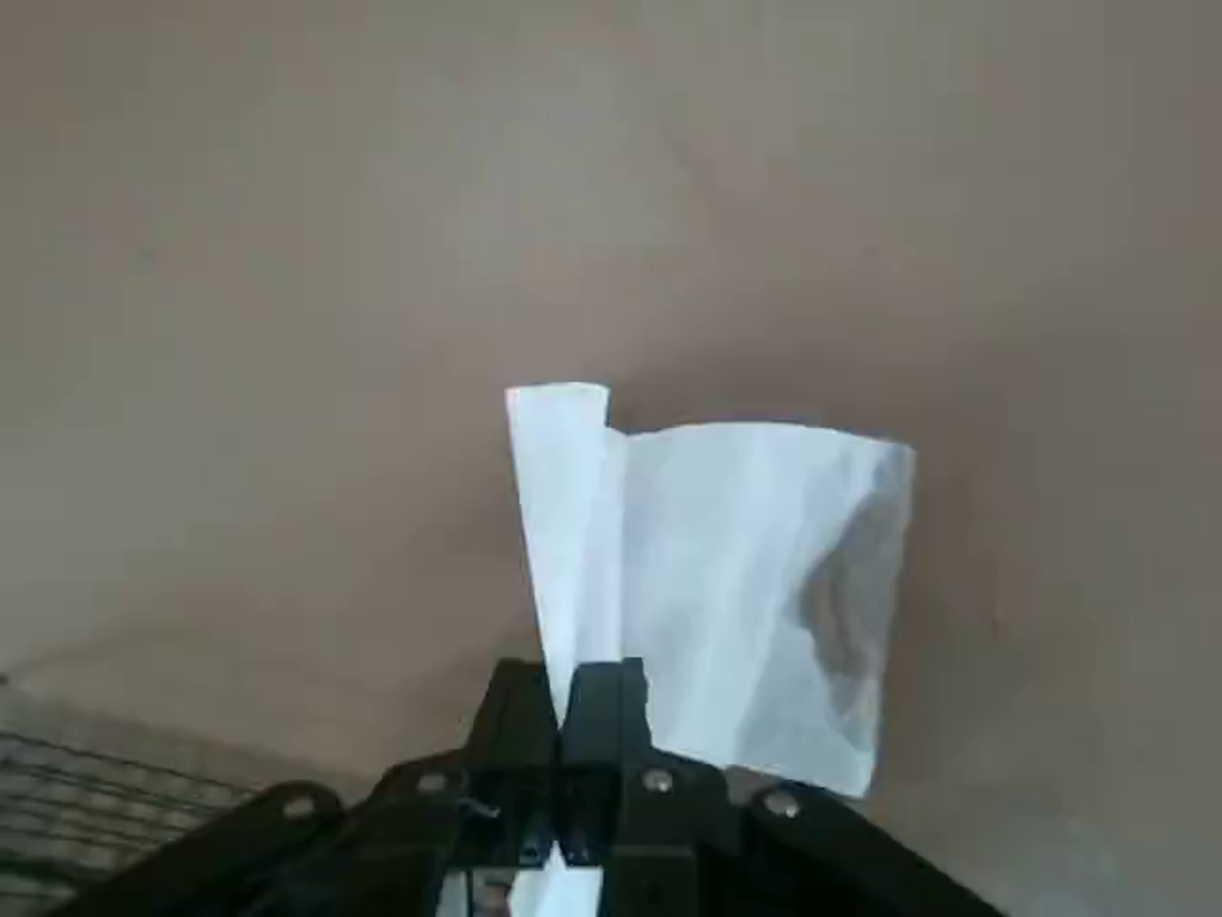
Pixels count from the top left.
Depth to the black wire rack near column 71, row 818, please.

About 258 millimetres.

